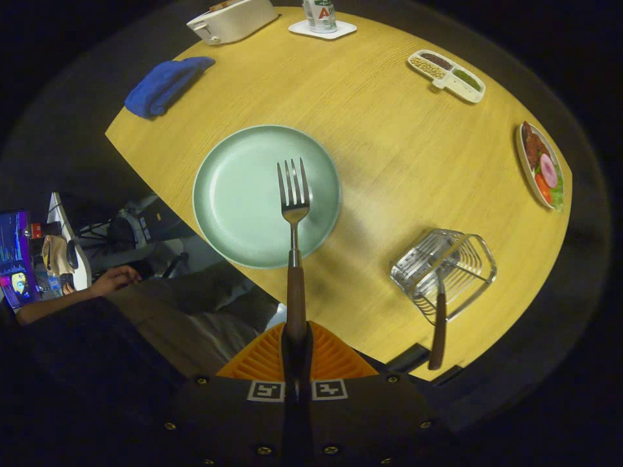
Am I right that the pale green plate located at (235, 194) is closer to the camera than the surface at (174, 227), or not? yep
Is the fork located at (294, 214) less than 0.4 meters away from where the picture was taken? yep
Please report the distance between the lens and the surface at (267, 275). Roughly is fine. 30 centimeters
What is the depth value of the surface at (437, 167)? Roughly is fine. 26 centimeters
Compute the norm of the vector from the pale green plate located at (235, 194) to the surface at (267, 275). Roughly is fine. 14 centimeters
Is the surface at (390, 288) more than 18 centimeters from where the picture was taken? yep
